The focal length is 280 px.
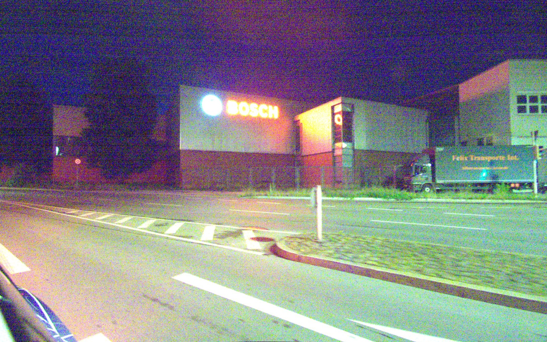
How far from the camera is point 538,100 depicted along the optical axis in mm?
28402

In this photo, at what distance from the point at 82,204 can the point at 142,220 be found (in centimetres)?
796

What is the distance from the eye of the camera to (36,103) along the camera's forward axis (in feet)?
152

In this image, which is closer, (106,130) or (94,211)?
(94,211)

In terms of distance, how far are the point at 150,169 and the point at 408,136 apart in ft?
124

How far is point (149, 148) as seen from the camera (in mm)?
37755

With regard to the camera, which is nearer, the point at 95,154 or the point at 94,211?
the point at 94,211

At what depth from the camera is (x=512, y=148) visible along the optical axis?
72.1 feet

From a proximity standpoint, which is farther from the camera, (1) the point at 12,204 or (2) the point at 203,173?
(2) the point at 203,173

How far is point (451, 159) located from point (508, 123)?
8.08m

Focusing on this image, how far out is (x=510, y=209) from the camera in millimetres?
12132

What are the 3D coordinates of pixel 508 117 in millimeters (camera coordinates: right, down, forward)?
(21290, -4540, 25340)

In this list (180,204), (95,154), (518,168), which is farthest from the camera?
(95,154)

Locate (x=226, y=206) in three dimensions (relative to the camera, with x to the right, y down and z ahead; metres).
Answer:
(-2.08, 1.75, 13.94)

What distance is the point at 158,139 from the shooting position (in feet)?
152

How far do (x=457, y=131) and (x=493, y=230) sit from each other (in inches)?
1171

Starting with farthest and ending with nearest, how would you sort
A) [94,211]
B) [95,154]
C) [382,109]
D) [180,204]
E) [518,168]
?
[95,154], [382,109], [518,168], [180,204], [94,211]

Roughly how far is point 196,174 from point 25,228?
24.7 meters

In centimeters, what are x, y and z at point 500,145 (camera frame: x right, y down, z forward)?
(1791, -185, 2202)

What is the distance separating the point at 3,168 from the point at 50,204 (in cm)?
4935

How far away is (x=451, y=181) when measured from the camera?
2246 cm

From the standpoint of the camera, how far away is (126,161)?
1438 inches

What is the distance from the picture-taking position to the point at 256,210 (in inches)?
485
